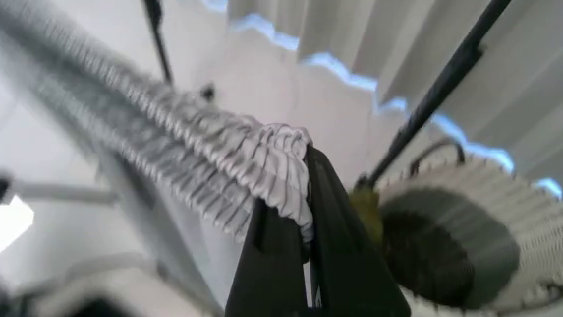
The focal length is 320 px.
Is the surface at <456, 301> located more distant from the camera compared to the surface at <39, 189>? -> No.
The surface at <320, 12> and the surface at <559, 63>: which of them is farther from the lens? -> The surface at <320, 12>.
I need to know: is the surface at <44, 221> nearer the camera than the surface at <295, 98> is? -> Yes.
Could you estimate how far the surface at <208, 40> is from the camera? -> 1493 millimetres.
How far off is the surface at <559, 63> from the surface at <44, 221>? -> 1654 millimetres.
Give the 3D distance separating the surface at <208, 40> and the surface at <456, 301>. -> 1401 millimetres.
